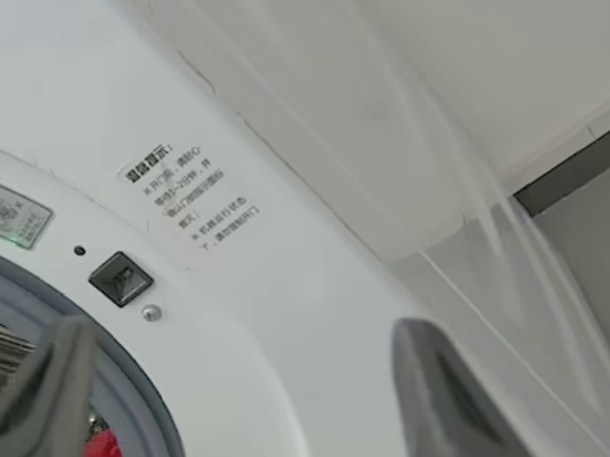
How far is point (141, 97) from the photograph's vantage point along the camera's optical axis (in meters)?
0.277

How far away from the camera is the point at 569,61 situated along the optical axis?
92.8 cm

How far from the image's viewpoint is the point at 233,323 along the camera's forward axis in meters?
0.332

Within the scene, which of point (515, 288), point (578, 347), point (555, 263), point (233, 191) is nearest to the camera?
point (233, 191)

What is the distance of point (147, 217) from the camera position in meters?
0.302

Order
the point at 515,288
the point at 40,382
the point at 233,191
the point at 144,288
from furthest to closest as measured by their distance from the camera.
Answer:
the point at 515,288
the point at 144,288
the point at 233,191
the point at 40,382

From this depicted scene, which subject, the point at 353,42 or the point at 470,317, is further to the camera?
the point at 353,42

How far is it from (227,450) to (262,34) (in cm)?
22.1

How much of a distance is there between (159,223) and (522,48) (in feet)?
2.355

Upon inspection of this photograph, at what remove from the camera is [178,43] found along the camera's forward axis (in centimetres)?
27.7

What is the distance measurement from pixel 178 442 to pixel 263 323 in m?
0.118

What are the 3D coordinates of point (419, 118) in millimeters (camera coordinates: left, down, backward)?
(-100, -97, -694)

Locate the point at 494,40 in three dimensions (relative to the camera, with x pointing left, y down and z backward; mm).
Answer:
(-216, -216, -916)

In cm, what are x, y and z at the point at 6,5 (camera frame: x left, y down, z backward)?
(10.3, -7.8, -25.9)

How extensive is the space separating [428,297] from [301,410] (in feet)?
0.265

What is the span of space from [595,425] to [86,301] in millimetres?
324

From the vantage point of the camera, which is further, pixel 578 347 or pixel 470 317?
pixel 578 347

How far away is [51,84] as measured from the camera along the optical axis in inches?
10.77

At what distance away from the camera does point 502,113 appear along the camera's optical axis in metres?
0.963

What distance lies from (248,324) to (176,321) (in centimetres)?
4.4

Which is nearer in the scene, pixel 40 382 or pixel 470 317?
pixel 40 382

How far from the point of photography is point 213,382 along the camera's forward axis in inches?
14.79

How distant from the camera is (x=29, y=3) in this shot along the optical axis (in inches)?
10.22
